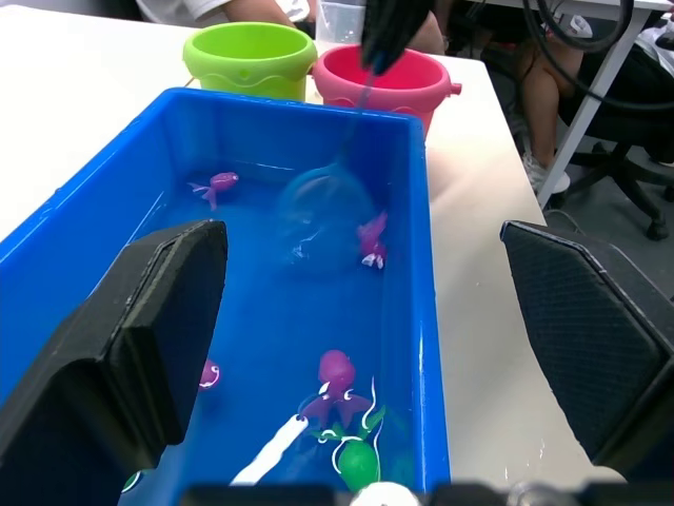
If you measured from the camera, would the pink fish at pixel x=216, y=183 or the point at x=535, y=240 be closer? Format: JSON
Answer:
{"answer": "point at x=535, y=240"}
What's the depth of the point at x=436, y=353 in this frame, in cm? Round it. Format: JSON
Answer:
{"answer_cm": 15}
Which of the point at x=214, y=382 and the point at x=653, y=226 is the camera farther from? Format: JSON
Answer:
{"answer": "point at x=653, y=226"}
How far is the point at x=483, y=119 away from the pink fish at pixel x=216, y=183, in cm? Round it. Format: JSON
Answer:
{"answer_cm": 32}
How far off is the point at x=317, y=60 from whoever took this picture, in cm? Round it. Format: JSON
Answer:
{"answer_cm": 33}
